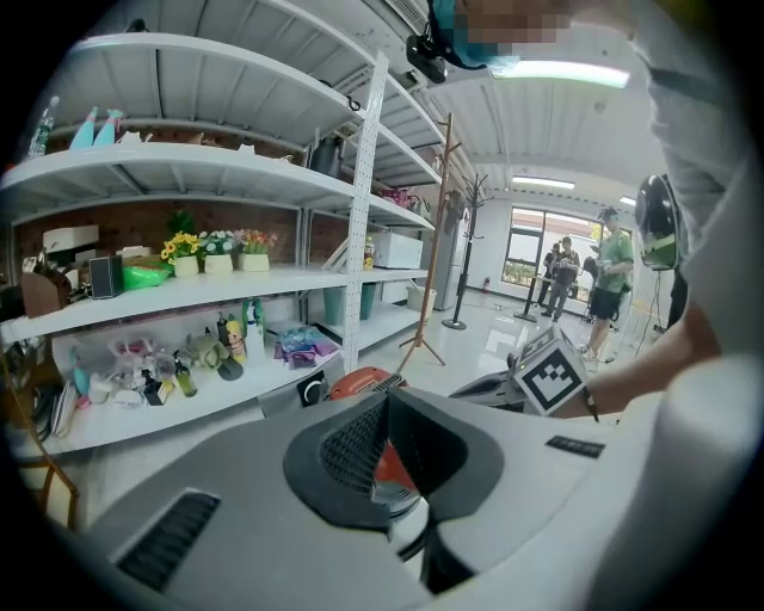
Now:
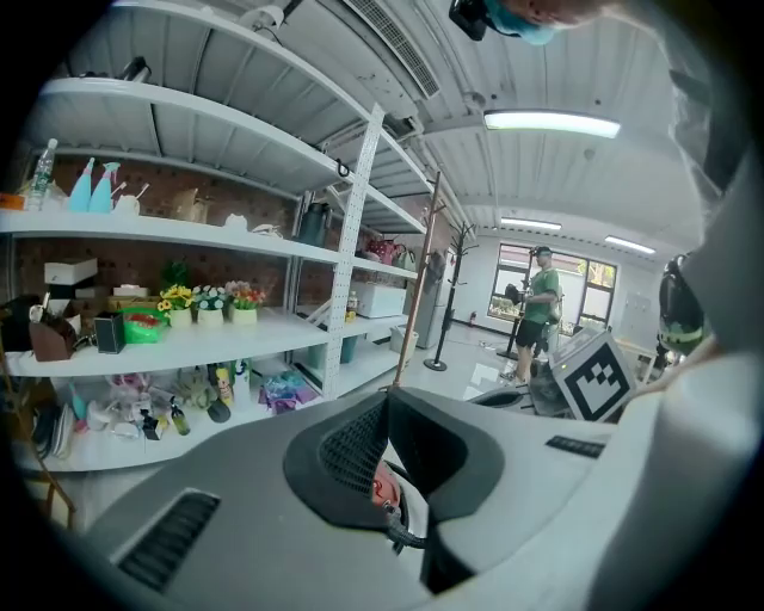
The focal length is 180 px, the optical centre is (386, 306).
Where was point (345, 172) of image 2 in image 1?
[356, 107]
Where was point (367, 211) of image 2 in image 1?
[378, 158]
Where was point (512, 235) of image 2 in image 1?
[524, 198]
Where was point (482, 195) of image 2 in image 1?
[492, 153]
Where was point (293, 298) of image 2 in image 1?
[305, 252]
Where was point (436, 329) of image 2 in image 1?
[452, 292]
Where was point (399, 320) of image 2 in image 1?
[417, 272]
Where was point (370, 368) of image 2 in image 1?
[390, 323]
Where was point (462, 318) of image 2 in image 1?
[476, 284]
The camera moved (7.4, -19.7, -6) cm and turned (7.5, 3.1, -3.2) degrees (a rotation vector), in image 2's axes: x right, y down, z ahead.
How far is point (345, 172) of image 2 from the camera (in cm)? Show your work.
Match in image 1: (356, 107)
Lens distortion: too large to triangulate
Depth ≈ 73.3 cm
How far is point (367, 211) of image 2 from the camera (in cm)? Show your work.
Match in image 1: (378, 158)
Lens distortion: too large to triangulate
Depth ≈ 133.8 cm
